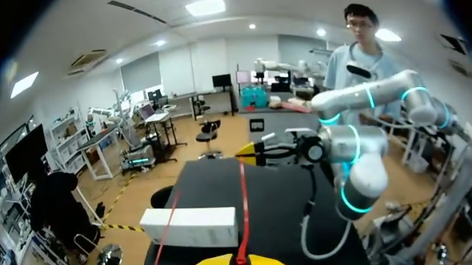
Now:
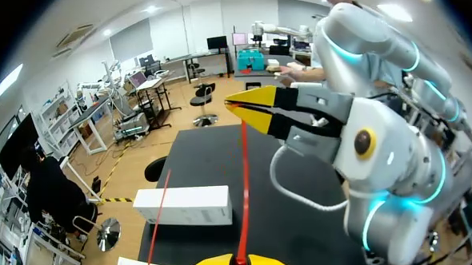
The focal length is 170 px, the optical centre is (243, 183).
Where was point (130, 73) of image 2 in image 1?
[139, 106]
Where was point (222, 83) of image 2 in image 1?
[227, 120]
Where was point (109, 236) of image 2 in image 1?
[109, 261]
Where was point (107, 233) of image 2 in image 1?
[108, 257]
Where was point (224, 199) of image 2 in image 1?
[231, 219]
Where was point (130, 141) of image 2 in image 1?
[136, 172]
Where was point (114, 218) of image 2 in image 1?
[116, 244]
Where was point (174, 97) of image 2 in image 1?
[180, 133]
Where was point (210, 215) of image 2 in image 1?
[217, 236]
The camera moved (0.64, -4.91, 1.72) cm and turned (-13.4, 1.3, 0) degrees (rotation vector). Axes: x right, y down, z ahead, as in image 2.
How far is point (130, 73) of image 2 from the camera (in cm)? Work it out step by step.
Same point in image 1: (139, 106)
Lens distortion: too large to triangulate
Estimated depth ≈ 349.5 cm
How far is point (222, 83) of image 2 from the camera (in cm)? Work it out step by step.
Same point in image 1: (227, 120)
Lens distortion: too large to triangulate
Estimated depth ≈ 356.1 cm
